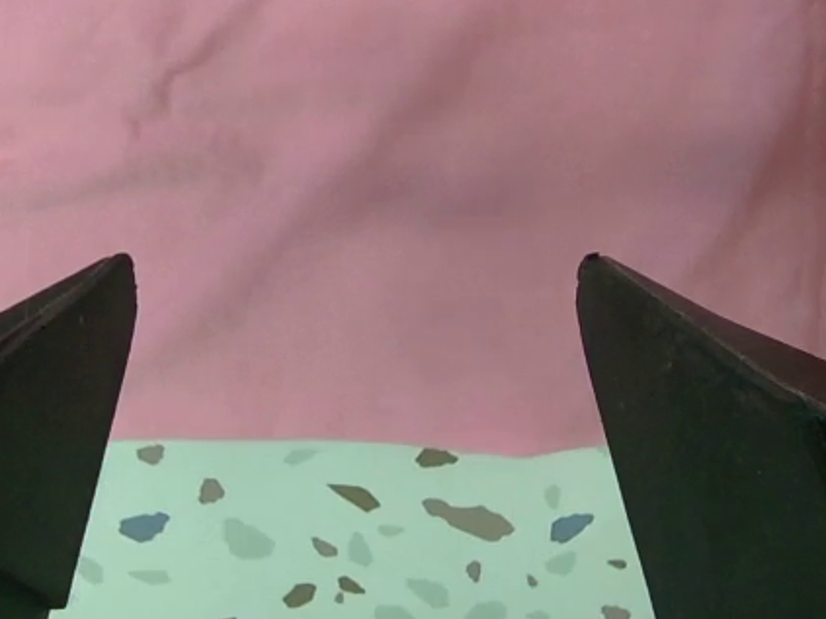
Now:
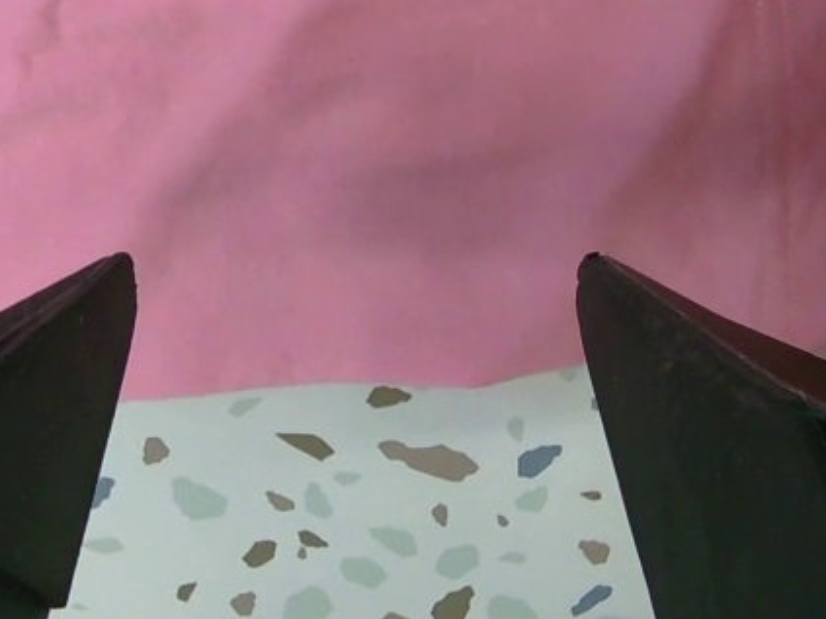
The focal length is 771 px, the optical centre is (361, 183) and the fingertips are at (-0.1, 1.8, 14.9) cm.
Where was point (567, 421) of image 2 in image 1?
[602, 492]
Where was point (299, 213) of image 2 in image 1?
[371, 284]
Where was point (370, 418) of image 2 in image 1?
[417, 476]
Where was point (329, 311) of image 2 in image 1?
[389, 375]
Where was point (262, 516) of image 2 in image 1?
[306, 560]
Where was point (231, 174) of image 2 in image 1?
[311, 243]
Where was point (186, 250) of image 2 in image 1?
[260, 308]
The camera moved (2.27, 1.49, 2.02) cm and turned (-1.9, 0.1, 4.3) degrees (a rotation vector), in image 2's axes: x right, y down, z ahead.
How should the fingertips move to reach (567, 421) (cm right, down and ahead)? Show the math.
Match in image 1: (602, 492)
Lens distortion: small
With the camera's turn undone = (602, 492) rotated by (1.9, -0.1, -4.3) degrees = (619, 444)
Shift in x = 619 - 567 = 52 px
Pixels from centre = 619 - 361 = 258 px
Depth = (focal length * move right - pixels from centre * move ahead) / shift = (771 * 2.27 - 258 * 2.02) / 52 = (1750.17 - 521.16) / 52 = 1229.01 / 52 = 23.6 cm
Right of the camera = (x - centre x) * depth / focal length = (567 - 361) * 23.6 / 771 = 6.3 cm
Down from the camera = (y - centre y) * depth / focal length = (421 - 183) * 23.6 / 771 = 7.3 cm
Offset = (right, down, depth) - fingertips = (6.3, 7.3, 23.6) - (-0.1, 1.8, 14.9) = (6.4, 5.5, 8.7) cm
Between the fingers? no
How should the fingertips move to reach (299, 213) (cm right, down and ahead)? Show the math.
Match in image 1: (371, 284)
Lens distortion: small
With the camera's turn undone = (371, 284) rotated by (1.9, -0.1, -4.3) degrees = (376, 257)
Shift in x = 376 - 299 = 77 px
Pixels from centre = 376 - 361 = 15 px
Depth = (focal length * move right - pixels from centre * move ahead) / shift = (771 * 2.27 - 15 * 2.02) / 77 = (1750.17 - 30.3) / 77 = 1719.87 / 77 = 22.3 cm
Right of the camera = (x - centre x) * depth / focal length = (299 - 361) * 22.3 / 771 = -1.8 cm
Down from the camera = (y - centre y) * depth / focal length = (213 - 183) * 22.3 / 771 = 0.9 cm
Offset = (right, down, depth) - fingertips = (-1.8, 0.9, 22.3) - (-0.1, 1.8, 14.9) = (-1.7, -0.9, 7.4) cm
Between the fingers? no
